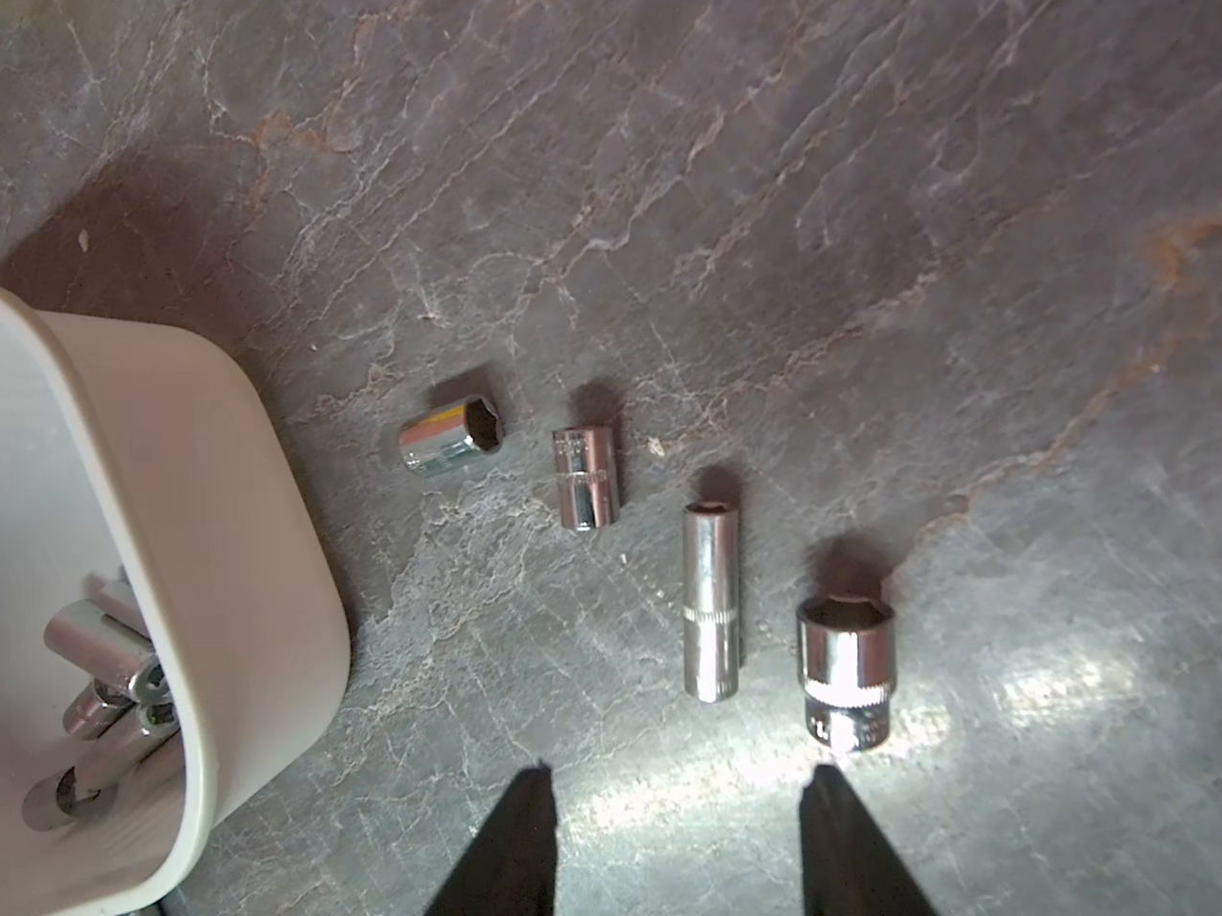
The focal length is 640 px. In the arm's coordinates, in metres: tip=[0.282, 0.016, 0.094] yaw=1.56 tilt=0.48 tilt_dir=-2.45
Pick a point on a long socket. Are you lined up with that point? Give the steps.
Long socket: pixel (709, 523)
Going straight down, the gripper lands at: (773, 611)
Offset right in the image: about -0.014 m
Offset up in the image: about 0.025 m
Image right, in the arm's axes = (cos(yaw), sin(yaw)) = (cos(1.56), sin(1.56)) = (0.011, 1.000)
Image up, in the arm's axes = (-sin(yaw), cos(yaw)) = (-1.000, 0.011)
Move = offset right * image right + offset up * image up = -0.014 * (0.011, 1.000) + 0.025 * (-1.000, 0.011) = (-0.025, -0.014) m
Goal = tip + move = (0.282, 0.016) + (-0.025, -0.014) = (0.257, 0.002) m
Length of the move = sqrt((-0.025)^2 + (-0.014)^2) = 0.029 m
Lined up (within 0.02 m)? 0.029 >= 0.02, so no
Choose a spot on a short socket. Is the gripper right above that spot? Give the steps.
Short socket: pixel (848, 647)
Going straight down, the gripper lands at: (773, 611)
Offset right in the image: about 0.022 m
Offset up in the image: about 0.001 m
Image right, in the arm's axes = (cos(yaw), sin(yaw)) = (cos(1.56), sin(1.56)) = (0.011, 1.000)
Image up, in the arm's axes = (-sin(yaw), cos(yaw)) = (-1.000, 0.011)
Move = offset right * image right + offset up * image up = 0.022 * (0.011, 1.000) + 0.001 * (-1.000, 0.011) = (-0.001, 0.022) m
Goal = tip + move = (0.282, 0.016) + (-0.001, 0.022) = (0.281, 0.038) m
Length of the move = sqrt((-0.001)^2 + 0.022^2) = 0.022 m
Lined up (within 0.02 m)? 0.022 >= 0.02, so no
